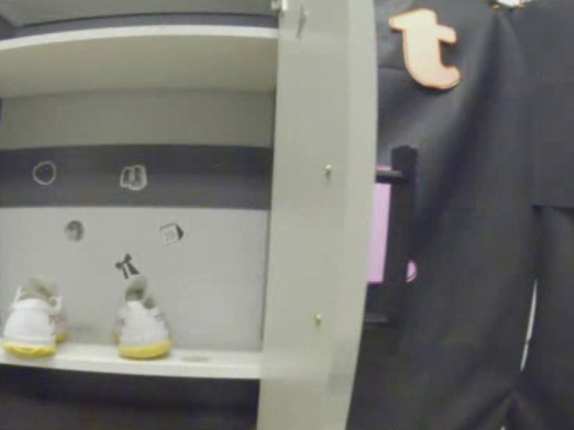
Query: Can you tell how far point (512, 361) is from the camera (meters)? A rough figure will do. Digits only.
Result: 1.10
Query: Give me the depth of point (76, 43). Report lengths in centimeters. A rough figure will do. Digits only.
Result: 48
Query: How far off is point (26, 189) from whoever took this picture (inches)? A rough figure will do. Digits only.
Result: 28
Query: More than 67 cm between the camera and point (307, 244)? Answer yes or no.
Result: no
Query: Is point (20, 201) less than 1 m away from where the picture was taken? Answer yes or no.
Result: yes
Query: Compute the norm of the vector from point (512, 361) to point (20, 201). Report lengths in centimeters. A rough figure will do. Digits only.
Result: 132
